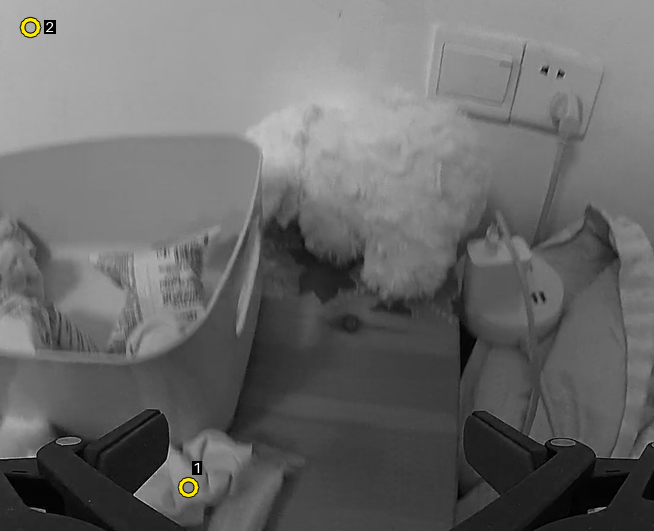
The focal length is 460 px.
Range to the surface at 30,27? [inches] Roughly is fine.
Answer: It's roughly 17 inches from the lens.
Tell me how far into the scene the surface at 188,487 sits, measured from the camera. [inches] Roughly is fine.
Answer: It's 8 inches away.
